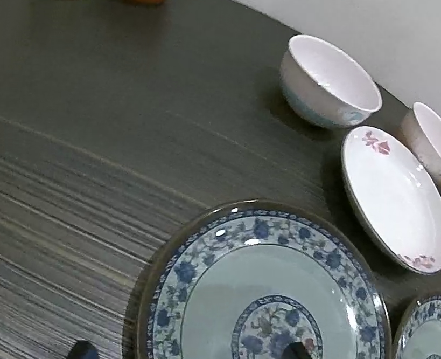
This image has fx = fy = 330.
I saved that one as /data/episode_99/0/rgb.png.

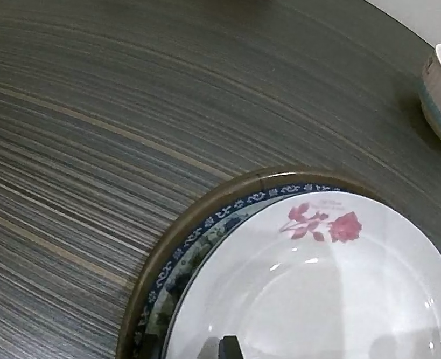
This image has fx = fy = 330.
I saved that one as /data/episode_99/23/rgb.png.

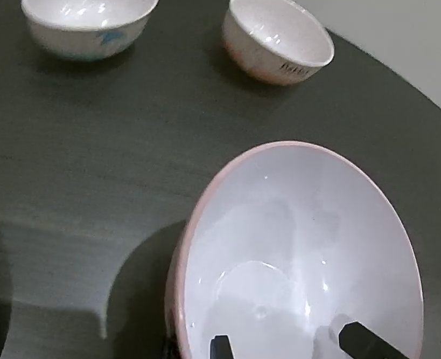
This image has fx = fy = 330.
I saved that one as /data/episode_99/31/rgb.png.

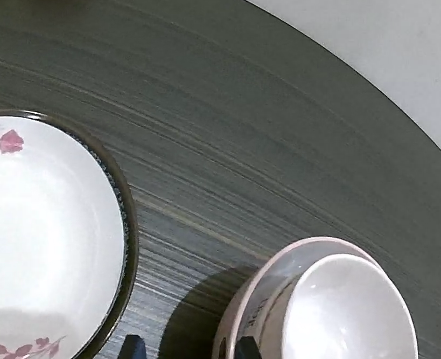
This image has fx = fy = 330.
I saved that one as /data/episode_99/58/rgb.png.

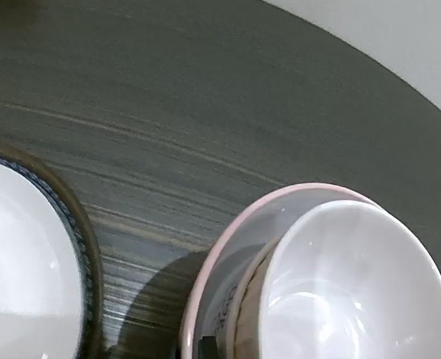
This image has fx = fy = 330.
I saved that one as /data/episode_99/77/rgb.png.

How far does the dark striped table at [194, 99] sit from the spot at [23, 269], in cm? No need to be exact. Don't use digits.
Nineteen centimetres.

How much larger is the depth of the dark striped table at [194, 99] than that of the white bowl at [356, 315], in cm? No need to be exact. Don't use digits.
Twelve centimetres.

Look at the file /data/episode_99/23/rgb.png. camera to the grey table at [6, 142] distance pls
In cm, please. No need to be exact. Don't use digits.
Sixteen centimetres.

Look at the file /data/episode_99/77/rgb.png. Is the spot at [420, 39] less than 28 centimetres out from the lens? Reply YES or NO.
NO.

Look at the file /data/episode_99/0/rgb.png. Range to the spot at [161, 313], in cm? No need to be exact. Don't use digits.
Sixteen centimetres.

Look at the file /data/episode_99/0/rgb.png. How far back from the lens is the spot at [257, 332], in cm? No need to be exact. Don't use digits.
Eighteen centimetres.

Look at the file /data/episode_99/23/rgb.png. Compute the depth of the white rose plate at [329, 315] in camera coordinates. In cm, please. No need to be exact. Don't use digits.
Fourteen centimetres.

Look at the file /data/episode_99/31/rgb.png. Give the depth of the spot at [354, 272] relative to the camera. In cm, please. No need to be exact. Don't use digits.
Eighteen centimetres.

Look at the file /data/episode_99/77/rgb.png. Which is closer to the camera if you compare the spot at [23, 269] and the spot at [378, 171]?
The spot at [23, 269].

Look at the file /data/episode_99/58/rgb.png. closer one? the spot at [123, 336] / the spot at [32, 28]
The spot at [123, 336].

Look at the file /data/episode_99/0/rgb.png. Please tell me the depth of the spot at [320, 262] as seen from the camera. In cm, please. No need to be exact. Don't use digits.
Twenty-three centimetres.

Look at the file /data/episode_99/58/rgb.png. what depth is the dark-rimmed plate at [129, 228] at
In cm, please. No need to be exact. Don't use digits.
Twenty centimetres.

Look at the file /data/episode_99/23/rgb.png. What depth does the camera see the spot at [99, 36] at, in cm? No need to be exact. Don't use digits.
Twenty-two centimetres.

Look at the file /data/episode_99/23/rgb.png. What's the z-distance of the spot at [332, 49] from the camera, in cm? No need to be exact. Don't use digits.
Twenty-eight centimetres.

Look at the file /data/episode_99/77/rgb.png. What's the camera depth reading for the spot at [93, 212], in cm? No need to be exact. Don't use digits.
Twenty-one centimetres.

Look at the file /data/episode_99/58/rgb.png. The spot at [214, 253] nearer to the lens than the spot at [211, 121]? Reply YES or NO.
YES.

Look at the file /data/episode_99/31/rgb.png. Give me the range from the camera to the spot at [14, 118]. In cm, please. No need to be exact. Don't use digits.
Twenty-two centimetres.

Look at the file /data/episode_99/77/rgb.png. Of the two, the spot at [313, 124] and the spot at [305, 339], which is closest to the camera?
The spot at [305, 339].

